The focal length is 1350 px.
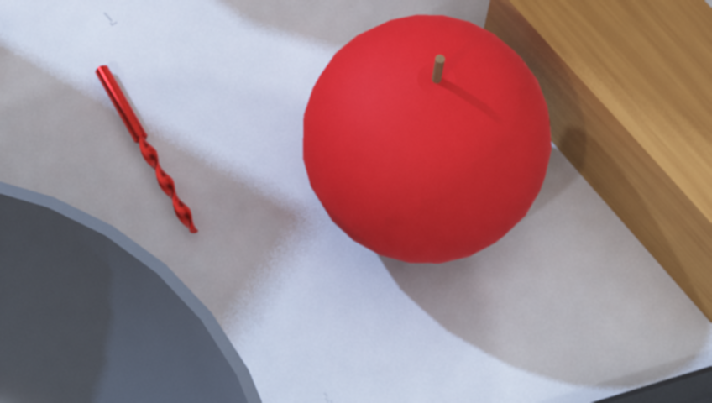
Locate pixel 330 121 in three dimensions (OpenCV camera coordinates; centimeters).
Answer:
(-0.7, -2.2, 36.5)

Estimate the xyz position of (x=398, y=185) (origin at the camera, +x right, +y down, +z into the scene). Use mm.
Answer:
(11, -4, 356)

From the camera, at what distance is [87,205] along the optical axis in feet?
1.347

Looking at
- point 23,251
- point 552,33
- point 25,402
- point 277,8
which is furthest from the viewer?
point 277,8

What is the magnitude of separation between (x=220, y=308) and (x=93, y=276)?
0.063 m

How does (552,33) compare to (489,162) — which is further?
(552,33)

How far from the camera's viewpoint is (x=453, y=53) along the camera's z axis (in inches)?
14.31

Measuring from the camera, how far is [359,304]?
15.73 inches

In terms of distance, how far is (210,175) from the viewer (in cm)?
41.7

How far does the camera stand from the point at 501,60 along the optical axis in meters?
0.368

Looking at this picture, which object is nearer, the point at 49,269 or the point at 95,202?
the point at 49,269

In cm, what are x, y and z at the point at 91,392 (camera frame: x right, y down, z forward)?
(-7.0, 5.1, 36.1)

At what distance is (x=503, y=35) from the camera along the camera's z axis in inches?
16.37

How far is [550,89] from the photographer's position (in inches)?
16.09

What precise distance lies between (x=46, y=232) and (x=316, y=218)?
100 mm

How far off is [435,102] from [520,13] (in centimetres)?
5.9

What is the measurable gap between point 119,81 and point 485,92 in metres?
0.131

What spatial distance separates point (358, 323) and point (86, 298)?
0.282 feet

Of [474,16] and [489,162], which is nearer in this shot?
[489,162]

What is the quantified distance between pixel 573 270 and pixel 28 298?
16.0 centimetres

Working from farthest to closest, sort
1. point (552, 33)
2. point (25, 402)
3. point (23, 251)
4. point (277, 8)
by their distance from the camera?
point (277, 8) → point (552, 33) → point (25, 402) → point (23, 251)

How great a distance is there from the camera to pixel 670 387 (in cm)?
37.7

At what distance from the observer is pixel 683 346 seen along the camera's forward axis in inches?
15.66
